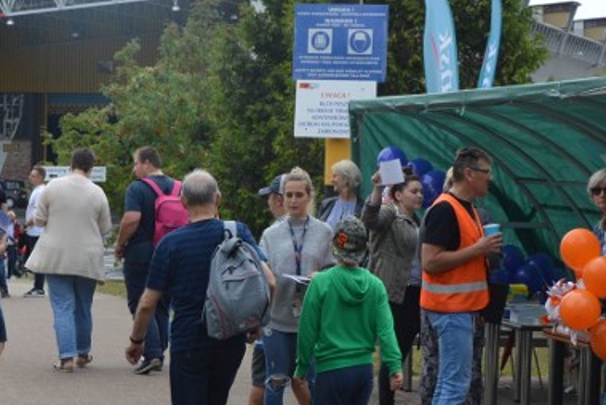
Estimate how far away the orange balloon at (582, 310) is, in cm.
984.4
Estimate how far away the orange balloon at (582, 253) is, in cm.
1047.7
